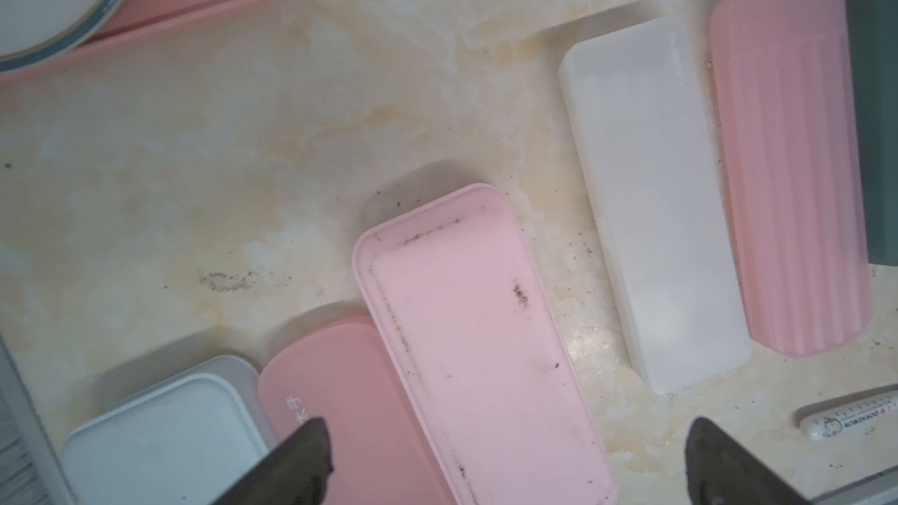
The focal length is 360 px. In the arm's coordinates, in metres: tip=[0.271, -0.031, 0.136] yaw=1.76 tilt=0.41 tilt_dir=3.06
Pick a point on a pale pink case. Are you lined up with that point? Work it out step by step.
Pale pink case: pixel (472, 330)
Spot straight below the gripper: (474, 307)
Gap right in the image ≈ -0.001 m
Gap up in the image ≈ -0.011 m
Image right, in the arm's axes = (cos(yaw), sin(yaw)) = (cos(1.76), sin(1.76)) = (-0.188, 0.982)
Image up, in the arm's axes = (-sin(yaw), cos(yaw)) = (-0.982, -0.188)
Move = gap right · image right + gap up · image up = -0.001 · (-0.188, 0.982) + (-0.011) · (-0.982, -0.188) = (0.011, 0.001) m
New position = tip + move = (0.271, -0.031) + (0.011, 0.001) = (0.282, -0.030) m
Length of the move = √(0.011² + 0.001²) = 0.011 m
Lined up (within 0.02 m)? 0.011 < 0.02, so yes
